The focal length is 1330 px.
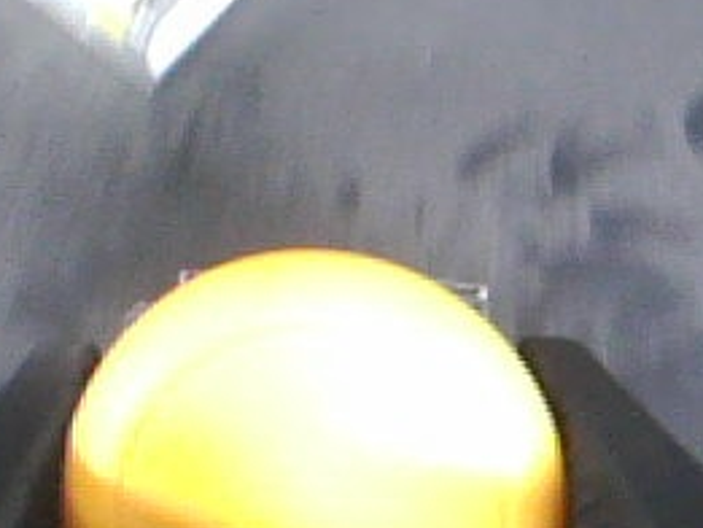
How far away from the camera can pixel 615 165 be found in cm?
32.4

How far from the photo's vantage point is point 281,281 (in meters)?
0.113

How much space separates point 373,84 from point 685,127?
0.077 meters

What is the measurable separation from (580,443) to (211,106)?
9.11 inches

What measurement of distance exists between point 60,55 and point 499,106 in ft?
0.357

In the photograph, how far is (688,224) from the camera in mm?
321

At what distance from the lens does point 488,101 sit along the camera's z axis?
1.073ft

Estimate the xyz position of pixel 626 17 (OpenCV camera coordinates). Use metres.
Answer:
(0.070, -0.063, 0.337)

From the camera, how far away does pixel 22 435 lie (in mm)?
99

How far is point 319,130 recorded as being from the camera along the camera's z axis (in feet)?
1.052

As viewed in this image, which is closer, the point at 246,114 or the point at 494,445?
the point at 494,445

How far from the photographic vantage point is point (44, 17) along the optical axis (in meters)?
0.324

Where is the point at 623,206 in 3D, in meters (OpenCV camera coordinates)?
(0.065, -0.014, 0.321)

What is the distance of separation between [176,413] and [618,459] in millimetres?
34

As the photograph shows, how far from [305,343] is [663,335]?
0.218 meters

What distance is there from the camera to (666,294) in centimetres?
31.5

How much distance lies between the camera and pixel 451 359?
10.9cm

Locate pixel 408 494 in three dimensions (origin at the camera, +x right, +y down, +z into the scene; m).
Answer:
(0.004, 0.018, 0.105)

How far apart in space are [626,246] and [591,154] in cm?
2.4
